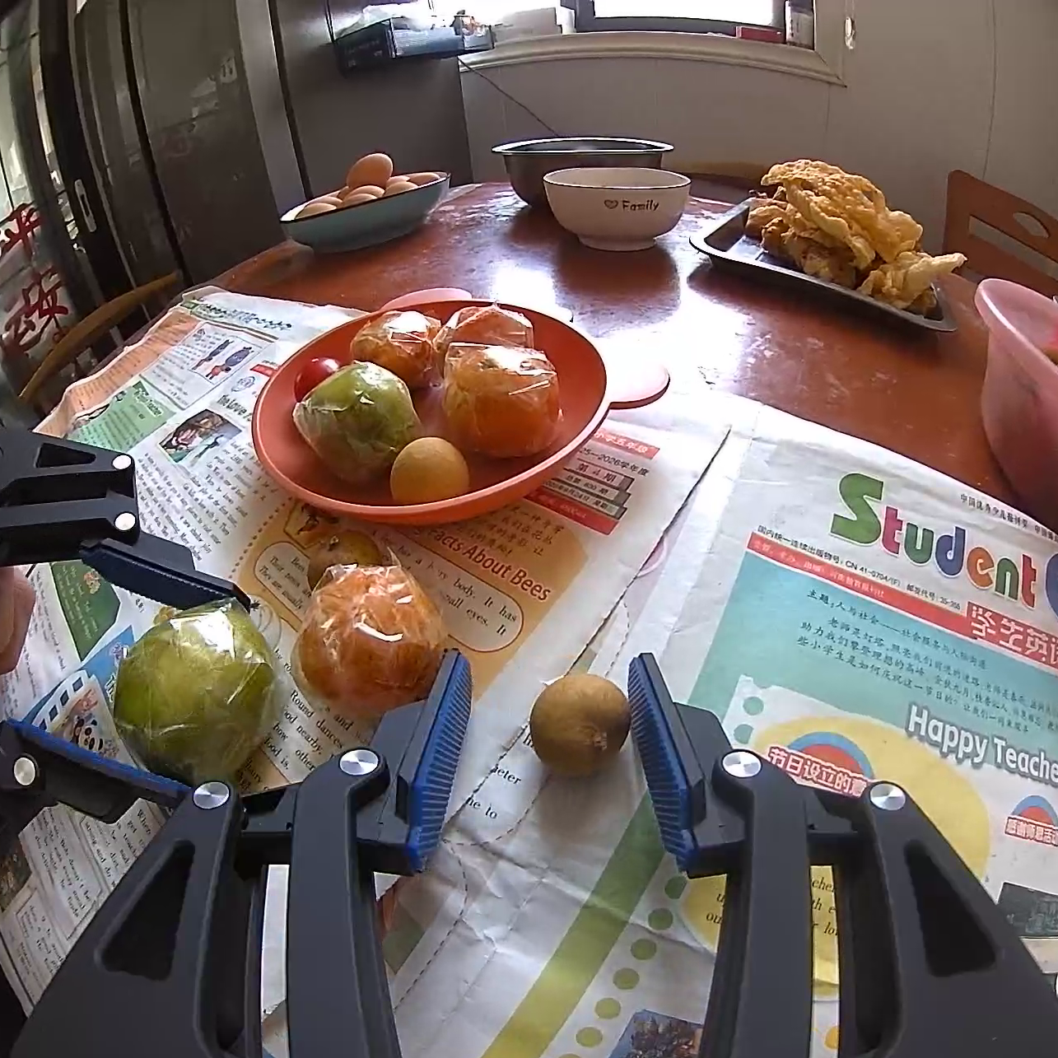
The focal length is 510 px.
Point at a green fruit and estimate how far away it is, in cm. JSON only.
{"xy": [199, 689], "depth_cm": 9.7}
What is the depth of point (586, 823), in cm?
10.6
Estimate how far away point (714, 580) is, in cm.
14.7
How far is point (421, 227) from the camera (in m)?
0.440
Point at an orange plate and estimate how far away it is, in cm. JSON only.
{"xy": [277, 447], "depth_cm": 17.6}
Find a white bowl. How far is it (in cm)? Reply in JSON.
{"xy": [606, 206], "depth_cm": 29.4}
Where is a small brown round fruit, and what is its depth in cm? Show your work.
Position in the image: (579, 715)
Edges: (530, 724), (629, 724)
Size in pixels = 629 - 530 = 99 px
Real size ≈ 2.2 cm
Depth = focal length · real size / size in pixels = 510 · 2.2 / 99 = 11.3 cm
